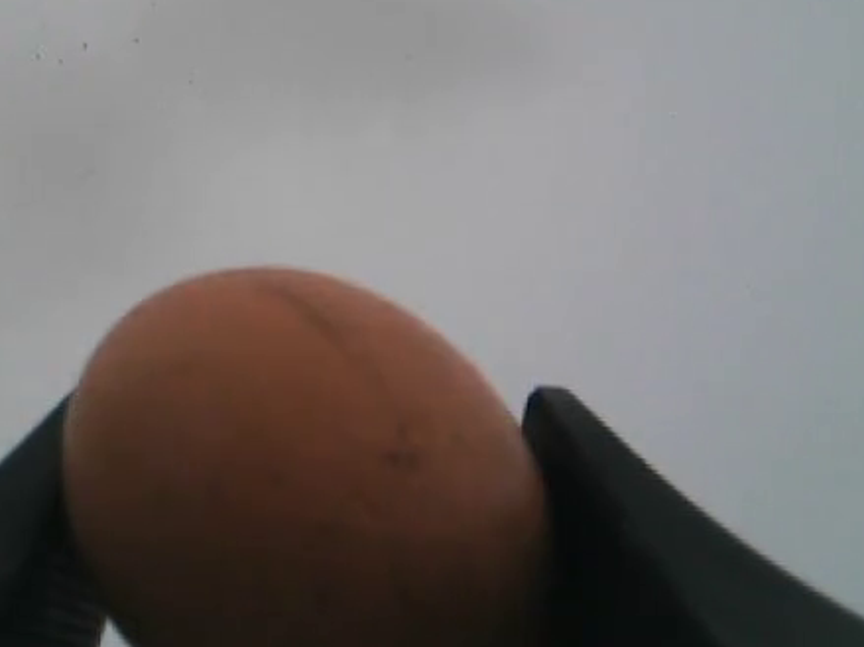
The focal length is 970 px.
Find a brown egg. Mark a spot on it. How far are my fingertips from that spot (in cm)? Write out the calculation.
Where the fingertips would meet: at (323, 453), depth ≈ 12.0 cm
Brown egg: at (306, 492), depth ≈ 8.1 cm
Forward = object depth − fingertip depth = 8.1 − 12.0 = -3.9 cm
Right of the fingertips ≈ -0.1 cm
Down from the fingertips ≈ -0.7 cm
Straight-line distance = √(forward² + right² + down²) = √((-3.9)² + (-0.1)² + (-0.7)²) = 4.0 cm
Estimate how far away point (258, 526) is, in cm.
8.1
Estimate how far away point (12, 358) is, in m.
0.470
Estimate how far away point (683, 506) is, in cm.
8.9
